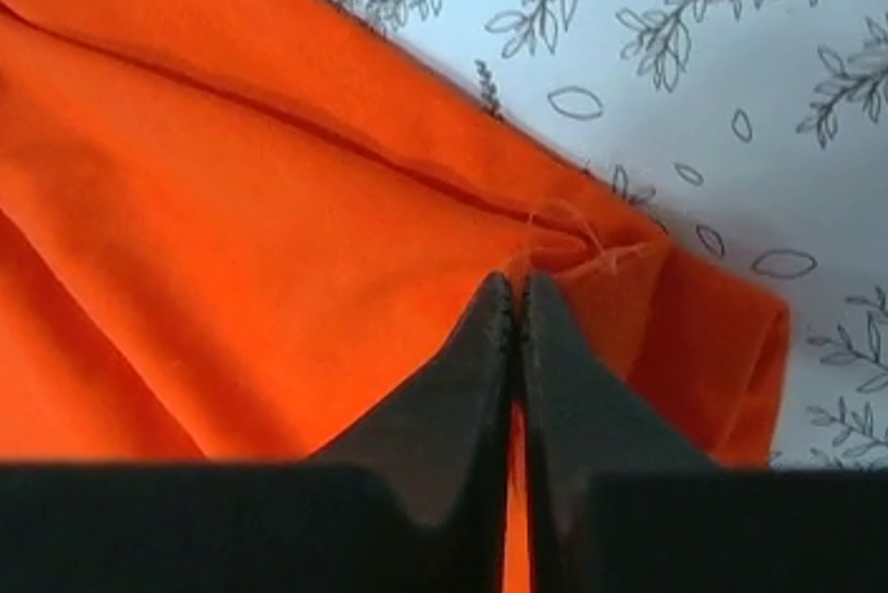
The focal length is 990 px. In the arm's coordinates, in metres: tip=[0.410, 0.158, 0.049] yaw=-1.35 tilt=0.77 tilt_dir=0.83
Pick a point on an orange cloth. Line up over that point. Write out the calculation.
Orange cloth: at (76, 190)
Going straight down, the gripper lands at: (604, 236)
Gap right in the image ≈ -0.138 m
Gap up in the image ≈ -0.010 m, ignoring height (the point only appears above the landing spot because of the viewpoint)
Image right, in the arm's axes = (cos(yaw), sin(yaw)) = (cos(-1.35), sin(-1.35)) = (0.219, -0.976)
Image up, in the arm's axes = (-sin(yaw), cos(yaw)) = (0.976, 0.219)
Move = gap right · image right + gap up · image up = -0.138 · (0.219, -0.976) + (-0.010) · (0.976, 0.219) = (-0.040, 0.132) m
New position = tip + move = (0.410, 0.158) + (-0.040, 0.132) = (0.370, 0.290) m
Distance to move = √((-0.040)² + 0.132²) = 0.138 m
Lined up already (within 0.02 m)? 0.138 ≥ 0.02, so no
